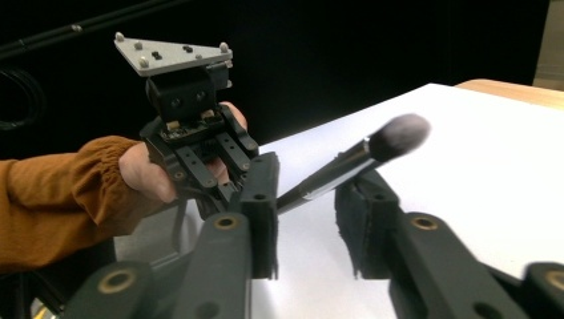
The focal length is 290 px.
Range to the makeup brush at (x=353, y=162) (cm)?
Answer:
6.6 cm
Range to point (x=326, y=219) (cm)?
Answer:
31.0 cm
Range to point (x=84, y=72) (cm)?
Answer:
82.0 cm
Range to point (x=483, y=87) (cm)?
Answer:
53.5 cm
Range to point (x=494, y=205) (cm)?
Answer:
26.2 cm
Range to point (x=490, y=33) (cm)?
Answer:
103.5 cm
